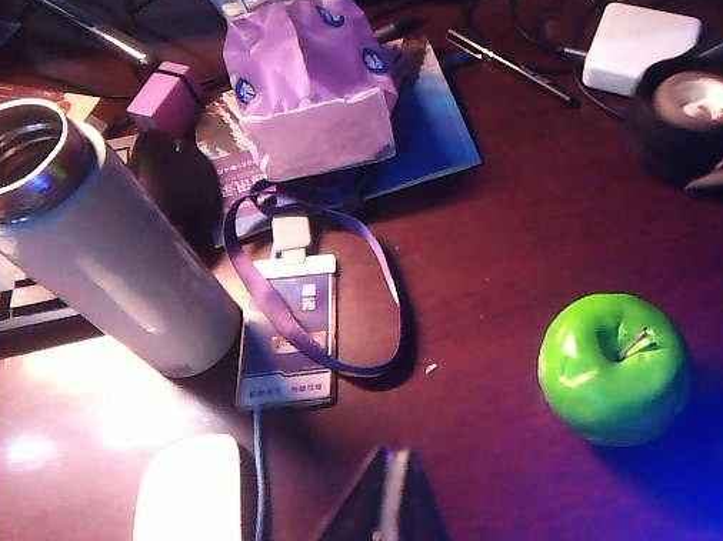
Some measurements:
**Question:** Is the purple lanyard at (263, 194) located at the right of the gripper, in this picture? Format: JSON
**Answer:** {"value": false}

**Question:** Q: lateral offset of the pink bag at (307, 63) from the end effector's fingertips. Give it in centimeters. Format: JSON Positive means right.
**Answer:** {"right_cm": -9.7}

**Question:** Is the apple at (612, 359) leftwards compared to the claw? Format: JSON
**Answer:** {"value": false}

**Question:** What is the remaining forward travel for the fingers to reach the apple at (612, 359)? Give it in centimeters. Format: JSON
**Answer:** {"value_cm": 19.1}

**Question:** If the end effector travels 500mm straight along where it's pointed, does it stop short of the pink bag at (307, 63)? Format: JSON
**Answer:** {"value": false}

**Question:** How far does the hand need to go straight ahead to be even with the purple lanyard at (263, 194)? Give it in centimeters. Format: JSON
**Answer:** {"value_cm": 35.6}

